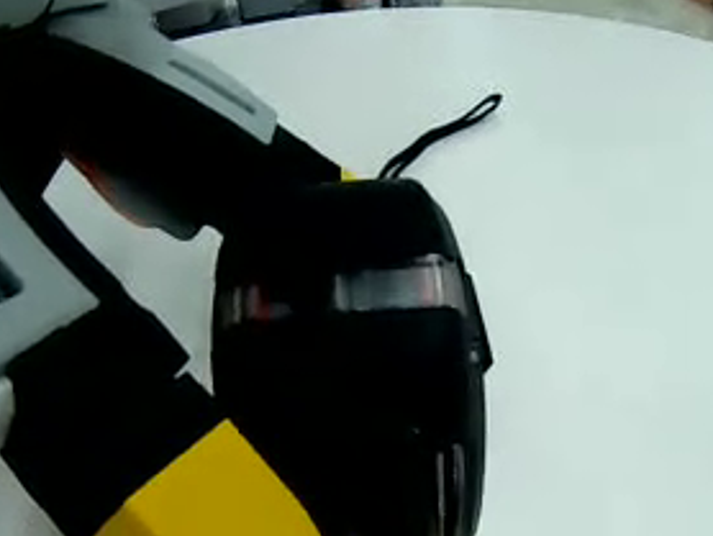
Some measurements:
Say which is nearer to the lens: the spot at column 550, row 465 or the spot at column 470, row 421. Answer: The spot at column 470, row 421.
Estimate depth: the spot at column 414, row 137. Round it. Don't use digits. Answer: Twenty-seven centimetres.
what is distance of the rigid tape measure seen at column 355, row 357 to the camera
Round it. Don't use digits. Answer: Eight centimetres.
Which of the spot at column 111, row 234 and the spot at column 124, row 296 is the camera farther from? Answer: The spot at column 111, row 234.
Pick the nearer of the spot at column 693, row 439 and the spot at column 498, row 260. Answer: The spot at column 693, row 439.
